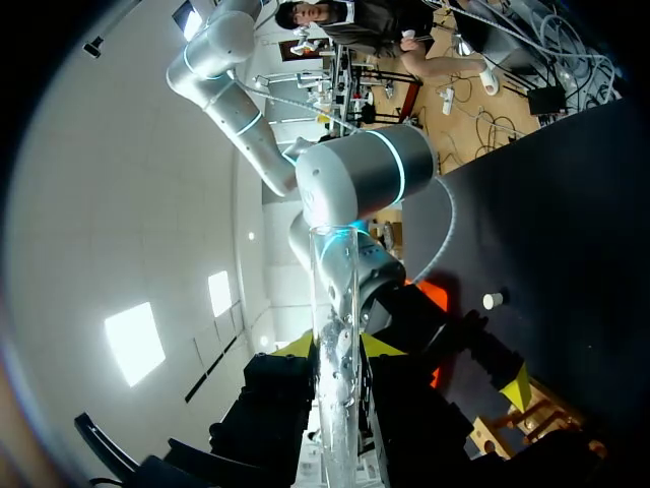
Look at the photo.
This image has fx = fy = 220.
### Estimate the camera's range to pixel [156, 240]. Round it.
5 feet.

### In this image, which is closer: pixel [236, 385] or pixel [460, 271]?
Pixel [460, 271].

### I want to know how far pixel [156, 240] is from pixel [326, 364]. Round it.
8 feet.

### Which one's further back, pixel [326, 364] or pixel [272, 307]?
Pixel [272, 307].

### What's the camera depth reading for pixel [195, 168]? Round it.
7 feet.

### Looking at this photo, what's the depth of pixel [237, 312]? Round it.
11 feet.

### Using depth, how far is pixel [237, 312] from pixel [272, 307]? Round it.
6 feet.

### Pixel [460, 271] and pixel [236, 385]: distance? Round it.
12 feet.

